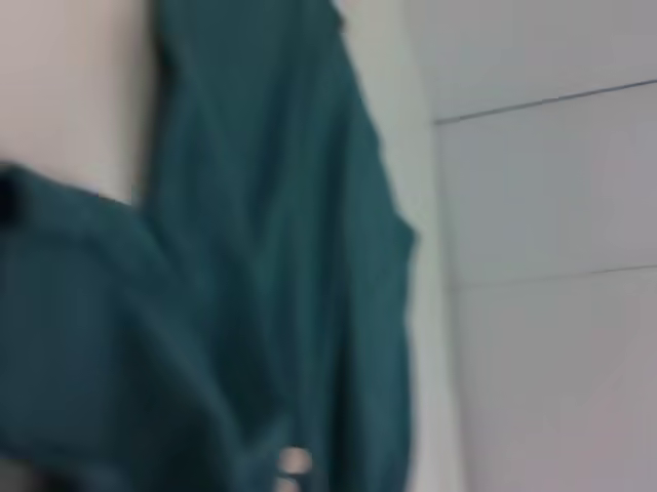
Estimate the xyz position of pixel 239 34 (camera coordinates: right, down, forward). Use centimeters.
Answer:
(-5.0, -13.2, 38.2)

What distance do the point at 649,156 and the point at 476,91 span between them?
0.330 meters

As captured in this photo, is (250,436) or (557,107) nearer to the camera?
(250,436)

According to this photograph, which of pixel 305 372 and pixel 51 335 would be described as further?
pixel 305 372

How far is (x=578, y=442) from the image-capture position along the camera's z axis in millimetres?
937

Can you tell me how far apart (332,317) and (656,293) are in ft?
2.506

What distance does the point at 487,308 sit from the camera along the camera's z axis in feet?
3.566

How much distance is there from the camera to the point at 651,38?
1.095 meters

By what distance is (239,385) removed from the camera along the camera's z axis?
293 millimetres

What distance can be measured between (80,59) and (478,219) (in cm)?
101.0

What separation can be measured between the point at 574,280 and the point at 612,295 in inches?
2.46

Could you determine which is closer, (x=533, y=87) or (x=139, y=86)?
(x=139, y=86)

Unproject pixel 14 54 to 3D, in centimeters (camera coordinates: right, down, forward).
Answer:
(-9.9, -6.3, 20.4)

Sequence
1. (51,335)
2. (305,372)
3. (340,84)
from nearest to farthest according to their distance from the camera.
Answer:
(51,335), (305,372), (340,84)

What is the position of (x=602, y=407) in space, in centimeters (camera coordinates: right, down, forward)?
(42.0, 23.7, 94.7)

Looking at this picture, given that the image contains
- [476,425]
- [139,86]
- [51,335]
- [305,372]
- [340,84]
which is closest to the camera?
[51,335]

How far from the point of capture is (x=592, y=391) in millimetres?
963

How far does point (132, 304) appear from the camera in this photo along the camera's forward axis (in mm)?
239

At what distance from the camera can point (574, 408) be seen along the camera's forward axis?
3.153ft

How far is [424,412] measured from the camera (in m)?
0.772

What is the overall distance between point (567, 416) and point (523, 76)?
2.046ft

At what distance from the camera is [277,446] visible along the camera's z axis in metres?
0.319

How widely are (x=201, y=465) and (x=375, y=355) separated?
13.07 inches
